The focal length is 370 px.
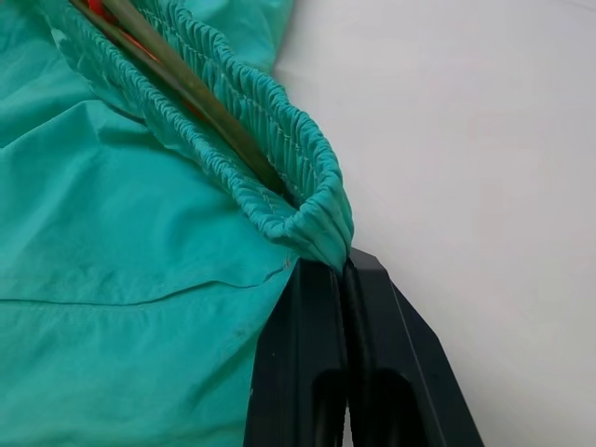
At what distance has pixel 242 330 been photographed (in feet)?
0.35

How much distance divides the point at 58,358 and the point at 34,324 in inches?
0.62

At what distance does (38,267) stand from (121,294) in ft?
0.11

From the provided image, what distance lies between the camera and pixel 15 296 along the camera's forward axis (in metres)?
0.12

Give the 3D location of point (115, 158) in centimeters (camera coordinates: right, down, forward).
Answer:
(-7.4, -2.7, 15.1)

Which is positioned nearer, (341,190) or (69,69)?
(341,190)

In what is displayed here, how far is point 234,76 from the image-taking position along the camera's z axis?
0.337ft

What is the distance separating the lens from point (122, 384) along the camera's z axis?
0.11m

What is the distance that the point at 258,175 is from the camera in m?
0.11

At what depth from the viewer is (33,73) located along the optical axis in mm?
175

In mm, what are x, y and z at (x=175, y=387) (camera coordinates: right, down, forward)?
(-34, 47, 104)

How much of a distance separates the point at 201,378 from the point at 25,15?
0.705ft

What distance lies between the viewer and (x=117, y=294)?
0.411 ft

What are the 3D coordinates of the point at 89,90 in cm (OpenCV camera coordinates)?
(-9.3, -6.0, 16.5)

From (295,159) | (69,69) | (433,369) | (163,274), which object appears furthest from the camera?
(69,69)

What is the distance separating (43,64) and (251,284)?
158 millimetres

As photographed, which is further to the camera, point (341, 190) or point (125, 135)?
point (125, 135)

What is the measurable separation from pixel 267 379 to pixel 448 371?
1.19 inches

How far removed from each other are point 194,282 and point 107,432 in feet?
0.16

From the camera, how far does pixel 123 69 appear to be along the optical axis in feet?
0.45

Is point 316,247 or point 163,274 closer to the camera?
point 316,247

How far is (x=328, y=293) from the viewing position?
6.9 cm

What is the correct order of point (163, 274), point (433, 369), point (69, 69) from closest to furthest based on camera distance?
point (433, 369), point (163, 274), point (69, 69)
